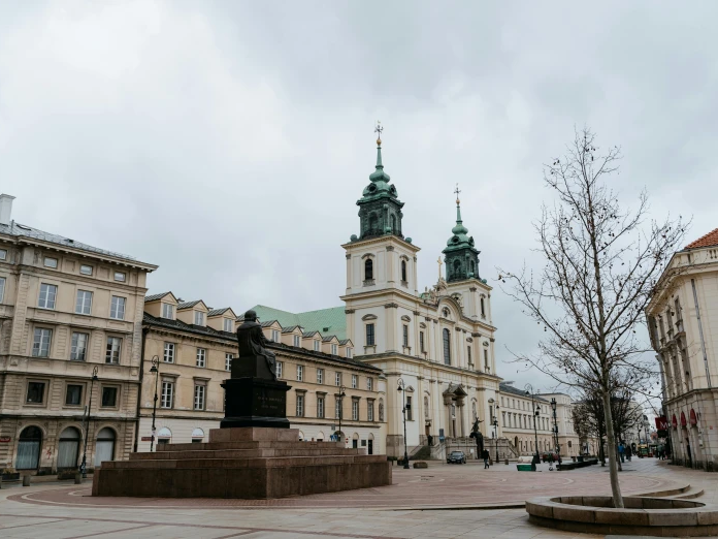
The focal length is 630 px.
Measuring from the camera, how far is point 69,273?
130ft

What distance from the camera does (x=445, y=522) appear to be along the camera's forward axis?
12771 mm

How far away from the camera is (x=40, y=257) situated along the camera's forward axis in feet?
127

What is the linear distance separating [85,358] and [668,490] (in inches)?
1298

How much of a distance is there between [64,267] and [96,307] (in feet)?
10.2

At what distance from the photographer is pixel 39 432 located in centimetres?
3651

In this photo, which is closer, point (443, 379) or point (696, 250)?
point (696, 250)

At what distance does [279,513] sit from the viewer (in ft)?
47.3

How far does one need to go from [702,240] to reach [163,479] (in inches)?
1291

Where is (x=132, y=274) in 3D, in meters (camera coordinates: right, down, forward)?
(-15.35, 0.32, 43.14)

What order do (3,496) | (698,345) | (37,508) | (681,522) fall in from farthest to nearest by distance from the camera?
1. (698,345)
2. (3,496)
3. (37,508)
4. (681,522)

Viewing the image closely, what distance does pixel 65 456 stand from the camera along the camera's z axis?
37676 millimetres

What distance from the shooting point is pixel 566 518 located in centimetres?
1128

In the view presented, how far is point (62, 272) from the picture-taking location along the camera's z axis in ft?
129

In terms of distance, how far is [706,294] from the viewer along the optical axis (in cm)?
3467

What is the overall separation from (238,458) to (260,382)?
125 inches

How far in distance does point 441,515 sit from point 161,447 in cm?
1216

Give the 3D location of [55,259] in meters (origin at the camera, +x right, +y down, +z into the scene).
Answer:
(-18.69, -0.60, 39.24)

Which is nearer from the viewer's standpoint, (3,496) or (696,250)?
(3,496)

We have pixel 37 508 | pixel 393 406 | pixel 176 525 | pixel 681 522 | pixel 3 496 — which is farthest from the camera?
pixel 393 406

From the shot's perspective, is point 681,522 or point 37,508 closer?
point 681,522

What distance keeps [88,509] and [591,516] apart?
12.4 meters

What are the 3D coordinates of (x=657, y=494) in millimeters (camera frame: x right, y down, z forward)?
(8882, 6675, 18586)
